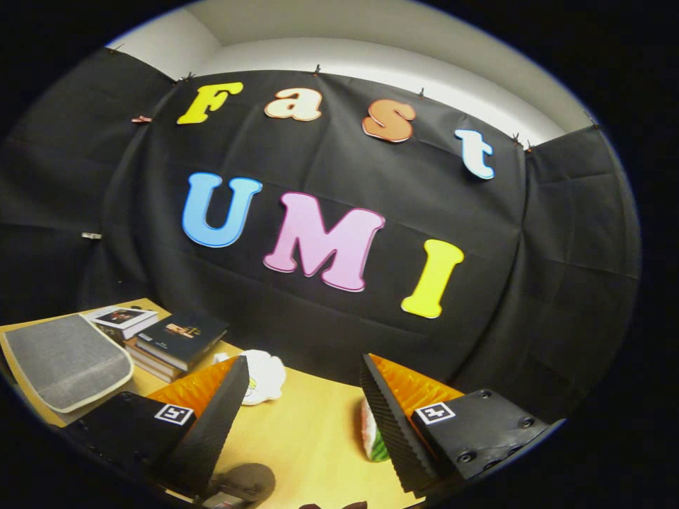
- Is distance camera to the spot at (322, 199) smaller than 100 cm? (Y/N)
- Y
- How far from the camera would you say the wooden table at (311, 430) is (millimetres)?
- 377 mm
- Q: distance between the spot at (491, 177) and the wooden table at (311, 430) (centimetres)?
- 116.4 cm
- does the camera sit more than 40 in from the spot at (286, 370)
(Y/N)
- N
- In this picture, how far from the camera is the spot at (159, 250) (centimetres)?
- 74.1 cm
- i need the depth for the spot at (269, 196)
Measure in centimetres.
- 77.1 cm
